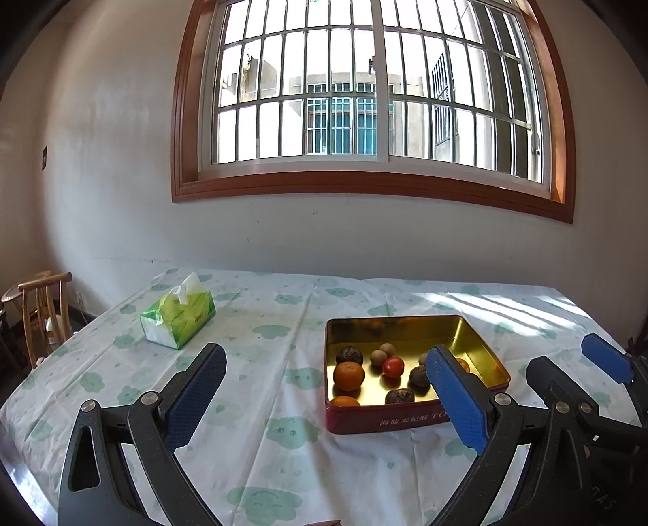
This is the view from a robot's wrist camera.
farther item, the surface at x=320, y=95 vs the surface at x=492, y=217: The surface at x=320, y=95
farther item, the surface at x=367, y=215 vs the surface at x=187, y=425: The surface at x=367, y=215
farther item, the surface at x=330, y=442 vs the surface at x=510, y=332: The surface at x=510, y=332
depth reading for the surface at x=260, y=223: 78.3 cm
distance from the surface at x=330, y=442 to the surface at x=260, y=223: 69.2 cm
